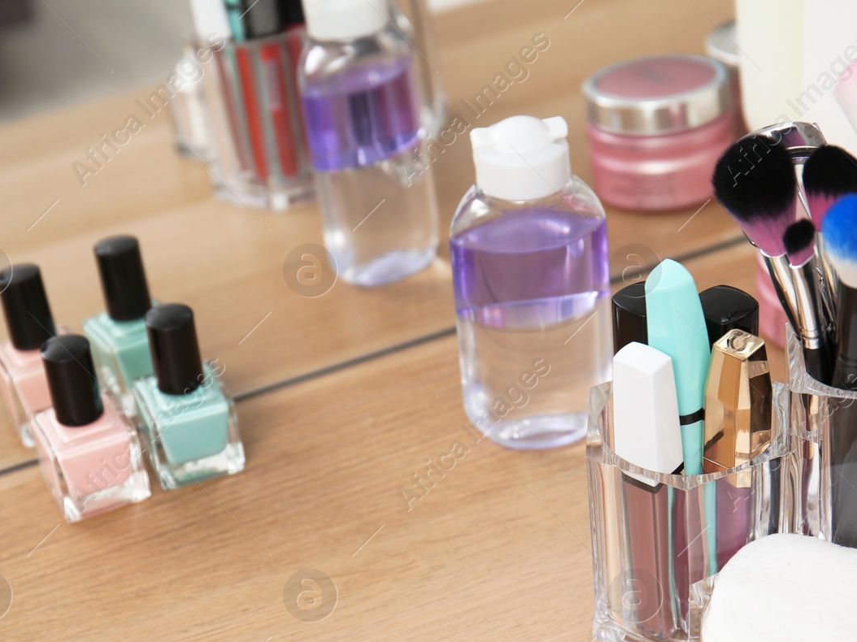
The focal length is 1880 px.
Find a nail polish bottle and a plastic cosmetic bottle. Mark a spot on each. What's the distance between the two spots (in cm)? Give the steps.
Nail polish bottle: at (86, 437), depth ≈ 71.3 cm
Plastic cosmetic bottle: at (529, 288), depth ≈ 72.0 cm
Difference in the image plane ≈ 17.8 cm
Depth difference = 72.0 - 71.3 = 0.7 cm
Straight-line distance = √(difference in the image plane² + depth difference²) = √(17.8² + 0.7²) = 17.8 cm
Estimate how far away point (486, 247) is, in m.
0.71
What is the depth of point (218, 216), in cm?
92.2
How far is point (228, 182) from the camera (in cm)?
94.0
